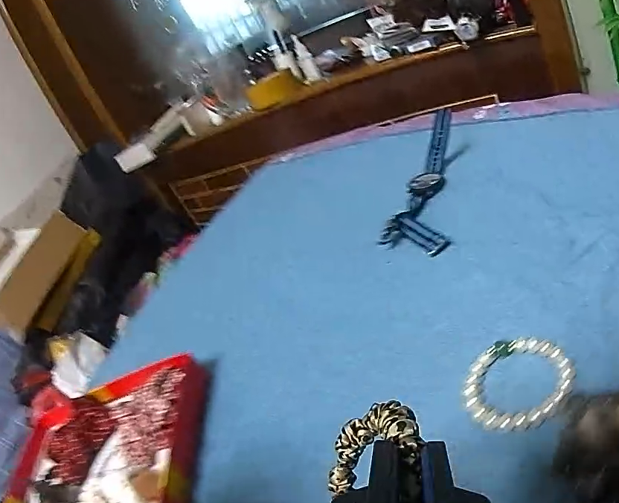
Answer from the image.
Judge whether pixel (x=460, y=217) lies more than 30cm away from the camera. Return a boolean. True
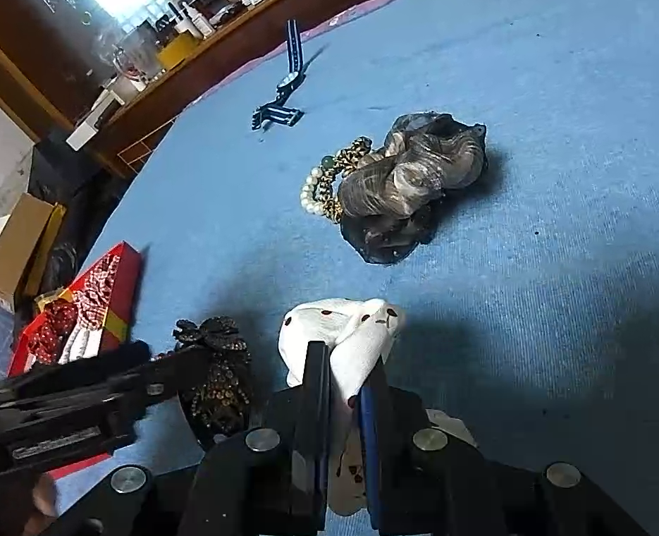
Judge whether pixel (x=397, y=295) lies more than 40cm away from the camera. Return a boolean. False
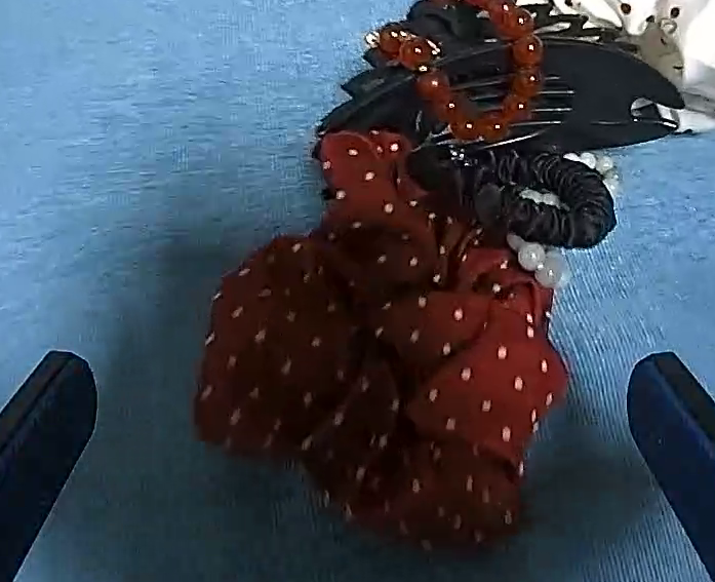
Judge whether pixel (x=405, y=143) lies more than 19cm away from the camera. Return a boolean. False
